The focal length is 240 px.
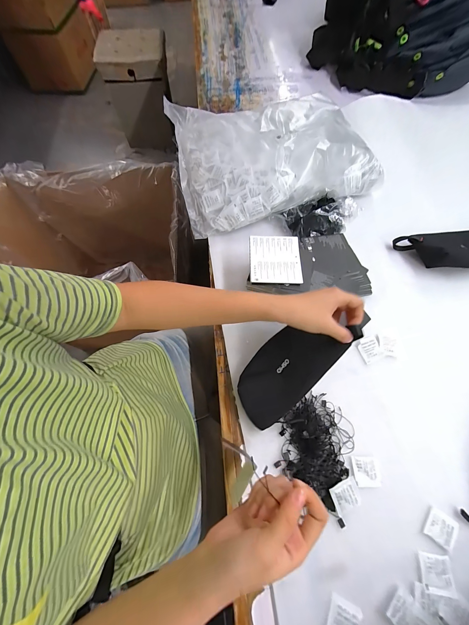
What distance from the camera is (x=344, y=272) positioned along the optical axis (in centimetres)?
45.8

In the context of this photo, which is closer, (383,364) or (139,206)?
(383,364)

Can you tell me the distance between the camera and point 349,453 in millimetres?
367

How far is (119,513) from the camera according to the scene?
0.888 feet

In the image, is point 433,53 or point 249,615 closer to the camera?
point 249,615

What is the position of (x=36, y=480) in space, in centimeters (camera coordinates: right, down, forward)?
(-16.5, 14.0, 19.9)

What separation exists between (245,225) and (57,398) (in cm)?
45.2

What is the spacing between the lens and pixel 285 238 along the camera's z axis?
1.468 feet

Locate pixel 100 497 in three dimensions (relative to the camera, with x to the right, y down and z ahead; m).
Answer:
(-0.141, 0.195, 0.251)

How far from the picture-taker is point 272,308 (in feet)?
1.016

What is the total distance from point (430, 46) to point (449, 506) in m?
1.189

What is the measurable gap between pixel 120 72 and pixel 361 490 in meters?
2.250

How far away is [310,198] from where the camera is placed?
0.538 meters

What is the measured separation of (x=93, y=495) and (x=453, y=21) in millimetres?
1386

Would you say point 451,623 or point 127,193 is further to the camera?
point 127,193

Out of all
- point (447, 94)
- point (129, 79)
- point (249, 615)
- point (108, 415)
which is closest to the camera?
point (108, 415)

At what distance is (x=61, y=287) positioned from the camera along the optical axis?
243mm

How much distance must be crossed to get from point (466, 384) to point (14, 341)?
64.6 cm

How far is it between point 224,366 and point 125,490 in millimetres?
214

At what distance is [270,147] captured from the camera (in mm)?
503

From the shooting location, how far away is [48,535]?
20.0 cm

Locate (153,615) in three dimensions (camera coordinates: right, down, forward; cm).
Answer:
(-7.3, 27.2, 21.3)

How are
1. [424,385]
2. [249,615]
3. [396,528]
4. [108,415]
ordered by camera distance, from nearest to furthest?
[108,415] < [249,615] < [396,528] < [424,385]
